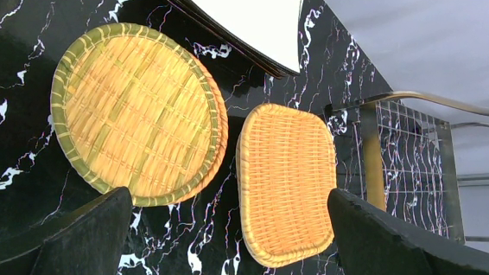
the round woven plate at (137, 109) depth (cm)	33.5
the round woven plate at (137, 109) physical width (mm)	191
